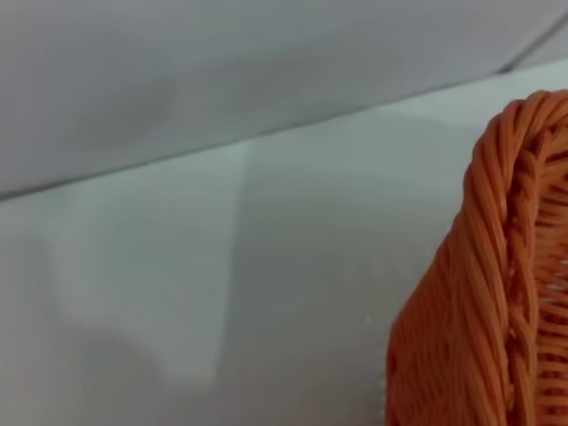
**Determine whether the orange basket located at [549, 322] is located at a distance greater than 60 centimetres from the camera. (Y/N)**
N

**ok so the point at [30, 214] and the point at [47, 13], which one is further away from the camera in this shot**
the point at [30, 214]

**the depth at the point at [356, 246]? Roughly is fine. Don't use digits.**
thirty centimetres

**What's the distance from my viewpoint to the point at [378, 356]? Roughly is fine. Don't use digits.**
twenty-nine centimetres

**Tell me whether the point at [26, 106] is closer to the camera than the point at [197, 300]. (Y/N)**
Y

